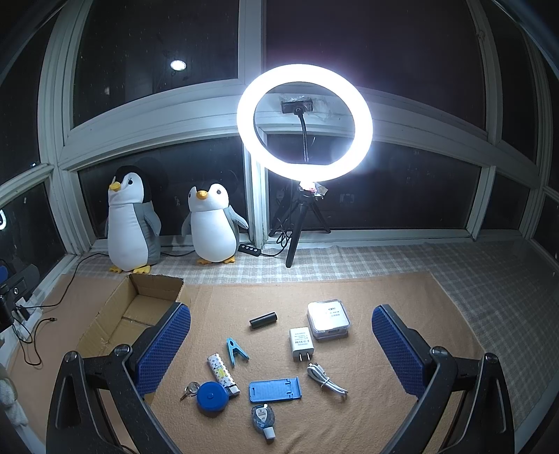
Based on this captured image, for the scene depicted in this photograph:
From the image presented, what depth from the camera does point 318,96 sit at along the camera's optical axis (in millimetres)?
404

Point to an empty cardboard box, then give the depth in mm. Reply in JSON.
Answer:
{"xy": [129, 314], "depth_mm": 376}

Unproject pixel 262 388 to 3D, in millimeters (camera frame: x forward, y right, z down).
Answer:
(275, -29, 224)

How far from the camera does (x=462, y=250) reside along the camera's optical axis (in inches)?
23.61

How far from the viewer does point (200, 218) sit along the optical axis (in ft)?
1.640

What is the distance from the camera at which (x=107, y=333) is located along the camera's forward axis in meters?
0.309

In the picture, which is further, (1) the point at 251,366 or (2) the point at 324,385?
(1) the point at 251,366

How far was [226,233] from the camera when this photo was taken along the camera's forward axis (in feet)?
1.719

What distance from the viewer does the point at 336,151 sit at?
1.742 feet

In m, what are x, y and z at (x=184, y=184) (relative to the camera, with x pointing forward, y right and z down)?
(0.570, -0.281, -0.167)

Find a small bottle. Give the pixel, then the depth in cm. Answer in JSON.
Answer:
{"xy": [263, 419], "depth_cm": 22.1}

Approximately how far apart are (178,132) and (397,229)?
73.1 centimetres

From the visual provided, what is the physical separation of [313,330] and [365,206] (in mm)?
438

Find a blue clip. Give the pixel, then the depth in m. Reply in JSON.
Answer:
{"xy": [235, 350], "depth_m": 0.333}

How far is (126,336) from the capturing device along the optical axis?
1.077ft

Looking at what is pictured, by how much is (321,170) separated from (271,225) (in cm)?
25.0

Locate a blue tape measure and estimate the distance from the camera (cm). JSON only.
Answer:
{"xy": [211, 397], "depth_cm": 24.4}

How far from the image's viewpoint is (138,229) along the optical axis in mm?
491

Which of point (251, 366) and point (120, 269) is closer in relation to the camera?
point (251, 366)

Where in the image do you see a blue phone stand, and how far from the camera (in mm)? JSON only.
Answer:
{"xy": [274, 389], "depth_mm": 275}

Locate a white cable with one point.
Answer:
(325, 378)

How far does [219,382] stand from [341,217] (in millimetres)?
557

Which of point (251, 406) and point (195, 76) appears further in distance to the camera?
point (195, 76)
